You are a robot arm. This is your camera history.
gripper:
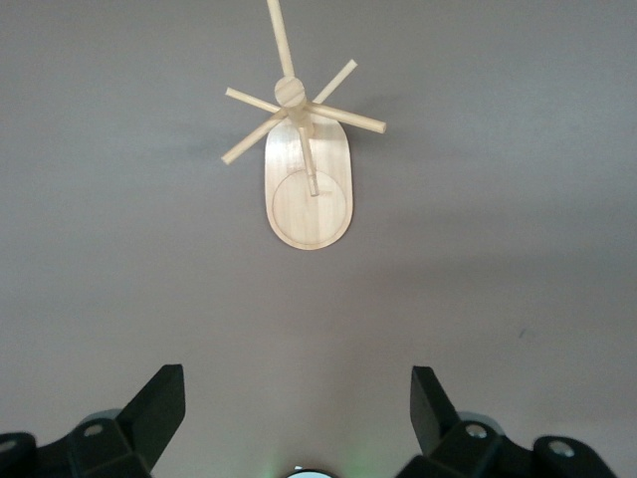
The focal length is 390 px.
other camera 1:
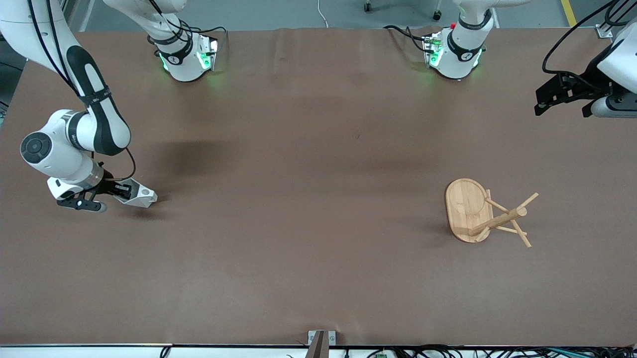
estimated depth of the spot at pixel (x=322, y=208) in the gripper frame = 61.6 cm.
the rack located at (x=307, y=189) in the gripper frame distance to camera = 60.9 cm.
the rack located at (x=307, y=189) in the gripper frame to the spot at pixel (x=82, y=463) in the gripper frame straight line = 53.8 cm.
